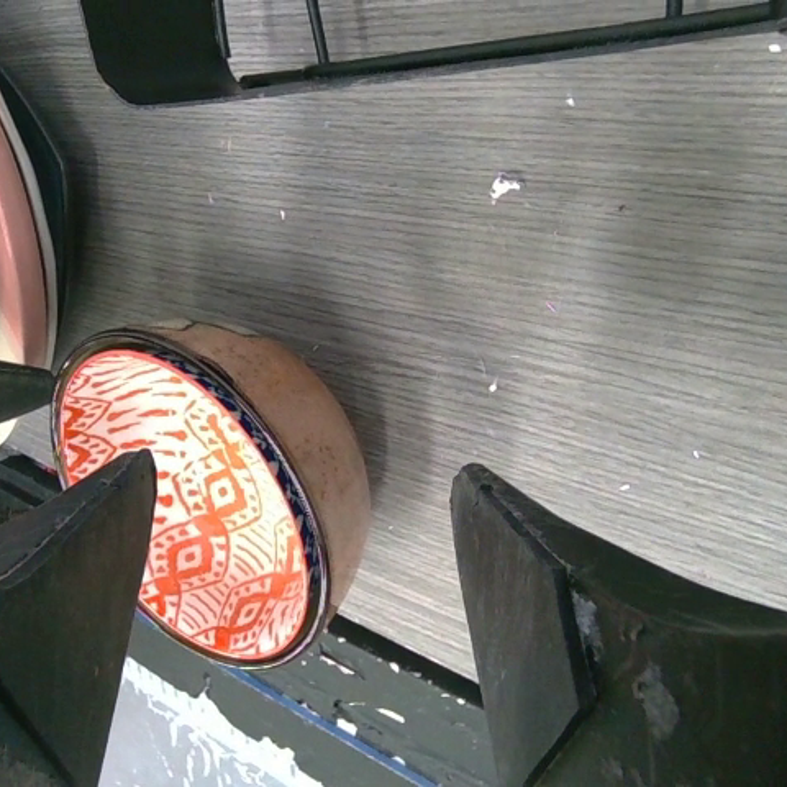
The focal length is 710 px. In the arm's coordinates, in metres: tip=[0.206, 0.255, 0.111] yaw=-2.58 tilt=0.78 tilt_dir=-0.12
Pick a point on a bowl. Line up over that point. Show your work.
Bowl: at (235, 607)
Spot straight below the gripper: (498, 348)
Error right in the image ≈ -0.071 m
Error up in the image ≈ -0.105 m
Image right, in the arm's axes = (cos(yaw), sin(yaw)) = (cos(-2.58), sin(-2.58)) = (-0.846, -0.533)
Image up, in the arm's axes = (-sin(yaw), cos(yaw)) = (0.533, -0.846)
Move = error right × image right + error up × image up = -0.071 × (-0.846, -0.533) + (-0.105) × (0.533, -0.846) = (0.004, 0.127) m
Goal = tip + move = (0.206, 0.255) + (0.004, 0.127) = (0.210, 0.382) m
Distance to move = √(0.004² + 0.127²) = 0.127 m
Lined up already (within 0.02 m)? 0.127 ≥ 0.02, so no
